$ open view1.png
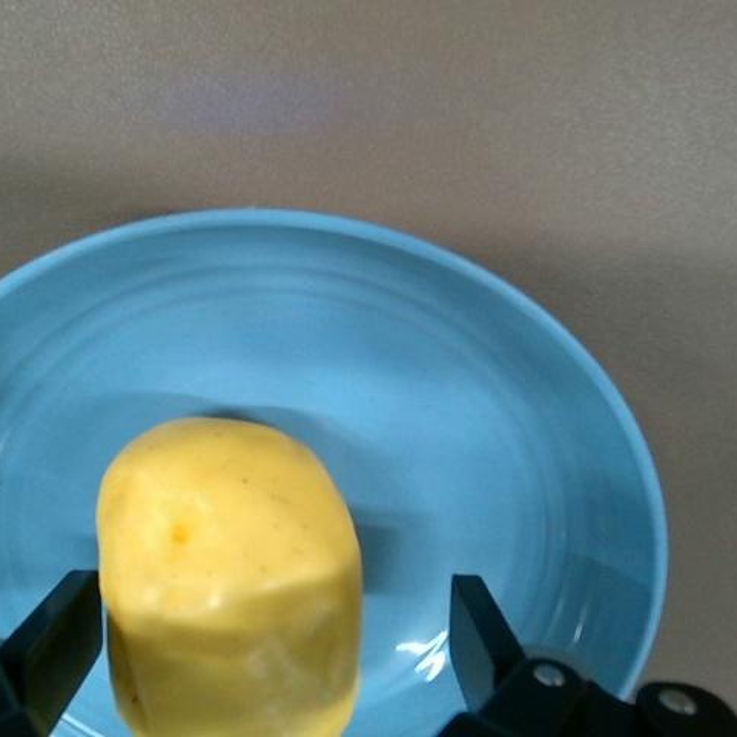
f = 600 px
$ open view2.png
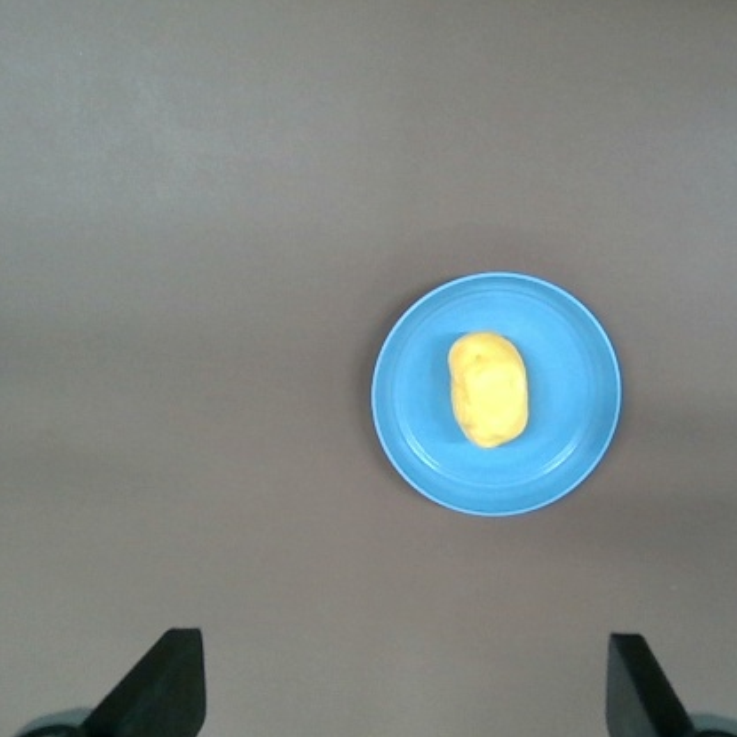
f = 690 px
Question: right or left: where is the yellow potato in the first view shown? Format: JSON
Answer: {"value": "left"}

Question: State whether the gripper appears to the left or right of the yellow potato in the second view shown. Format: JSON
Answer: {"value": "left"}

